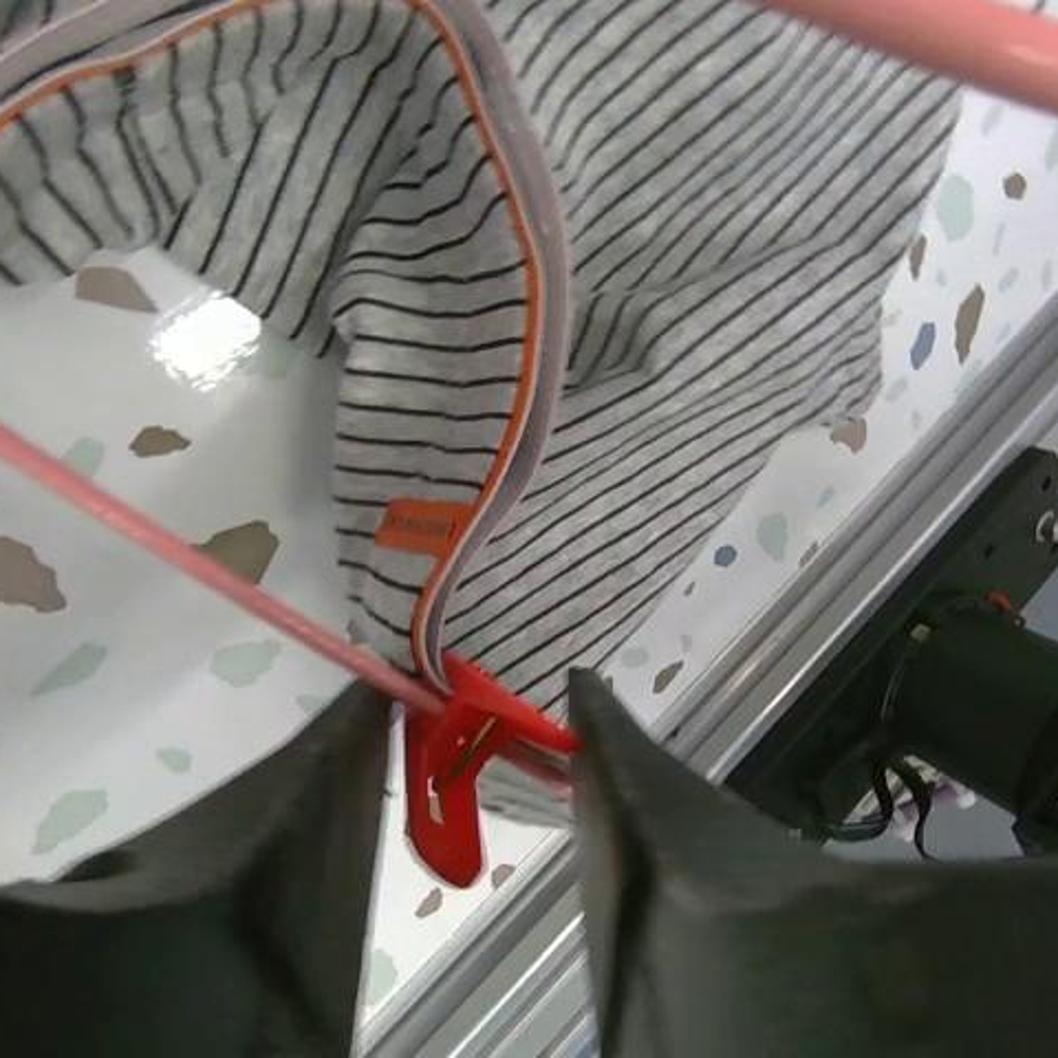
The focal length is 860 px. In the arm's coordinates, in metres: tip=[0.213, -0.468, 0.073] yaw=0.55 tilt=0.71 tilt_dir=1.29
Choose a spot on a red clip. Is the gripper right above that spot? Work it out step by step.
Red clip: at (450, 748)
Where the gripper would land: (482, 677)
Offset right in the picture ≈ -0.009 m
Offset up in the picture ≈ -0.009 m
Picture right, in the arm's axes = (cos(yaw), sin(yaw)) = (cos(0.55), sin(0.55)) = (0.853, 0.523)
Picture up, in the arm's axes = (-sin(yaw), cos(yaw)) = (-0.523, 0.853)
Move = offset right × picture right + offset up × picture up = -0.009 × (0.853, 0.523) + (-0.009) × (-0.523, 0.853) = (-0.003, -0.012) m
New position = tip + move = (0.213, -0.468) + (-0.003, -0.012) = (0.210, -0.480) m
Distance to move = √((-0.003)² + (-0.012)²) = 0.012 m
Lined up (within 0.02 m)? 0.012 < 0.02, so yes
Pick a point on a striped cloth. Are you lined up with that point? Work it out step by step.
Striped cloth: at (739, 164)
Where the gripper would land: (482, 677)
Offset right in the picture ≈ 0.087 m
Offset up in the picture ≈ 0.084 m
Picture right, in the arm's axes = (cos(yaw), sin(yaw)) = (cos(0.55), sin(0.55)) = (0.853, 0.523)
Picture up, in the arm's axes = (-sin(yaw), cos(yaw)) = (-0.523, 0.853)
Move = offset right × picture right + offset up × picture up = 0.087 × (0.853, 0.523) + 0.084 × (-0.523, 0.853) = (0.030, 0.117) m
New position = tip + move = (0.213, -0.468) + (0.030, 0.117) = (0.243, -0.351) m
Distance to move = √(0.030² + 0.117²) = 0.121 m
Lined up (within 0.02 m)? 0.121 ≥ 0.02, so no
